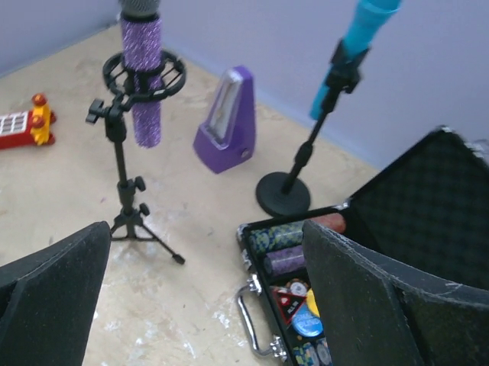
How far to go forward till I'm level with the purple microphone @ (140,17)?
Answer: 24.0 cm more.
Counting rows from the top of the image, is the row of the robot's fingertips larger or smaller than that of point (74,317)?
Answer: The row number is smaller for the robot's fingertips.
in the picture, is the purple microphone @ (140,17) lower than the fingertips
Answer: No.
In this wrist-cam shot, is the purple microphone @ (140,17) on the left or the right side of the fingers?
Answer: Left for the purple microphone @ (140,17).
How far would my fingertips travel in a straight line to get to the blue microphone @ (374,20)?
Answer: Roughly 37.2 cm.
